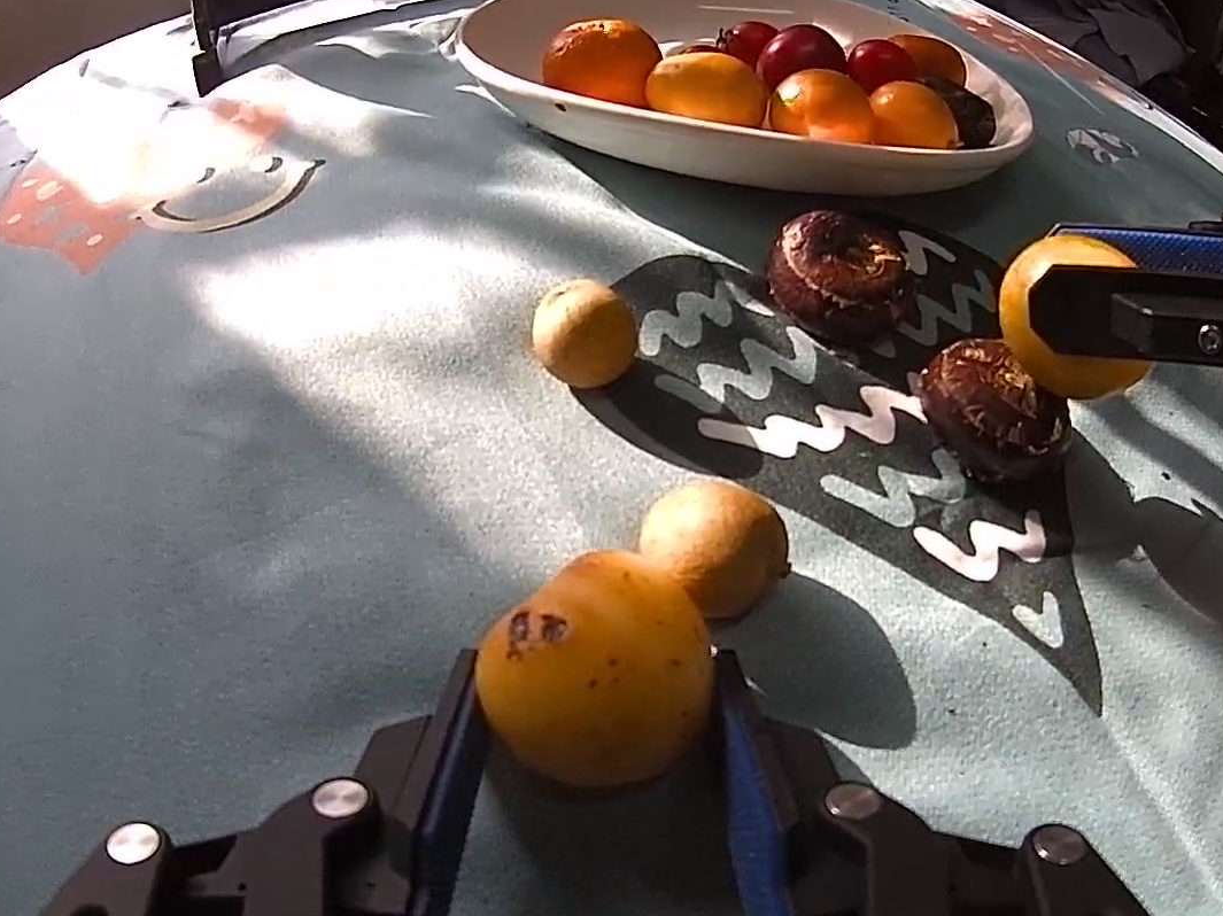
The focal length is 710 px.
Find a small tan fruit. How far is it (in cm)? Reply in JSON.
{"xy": [718, 538], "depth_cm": 12.1}
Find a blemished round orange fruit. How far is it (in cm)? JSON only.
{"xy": [705, 83], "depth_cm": 20.6}
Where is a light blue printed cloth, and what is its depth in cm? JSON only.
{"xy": [176, 435], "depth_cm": 16.0}
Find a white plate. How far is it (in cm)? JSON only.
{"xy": [508, 36], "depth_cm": 27.9}
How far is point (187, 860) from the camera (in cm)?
6.7
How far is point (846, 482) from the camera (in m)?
0.157
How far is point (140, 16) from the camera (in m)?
0.684
